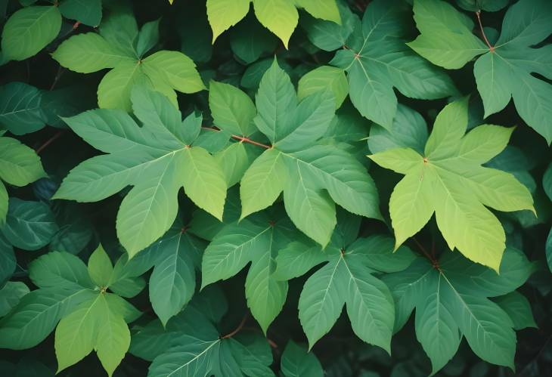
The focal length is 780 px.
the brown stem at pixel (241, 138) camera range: 67.4 cm
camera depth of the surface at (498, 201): 65.3 cm
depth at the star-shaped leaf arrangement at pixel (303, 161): 64.8 cm
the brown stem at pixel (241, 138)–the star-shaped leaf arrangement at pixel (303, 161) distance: 6.2 cm
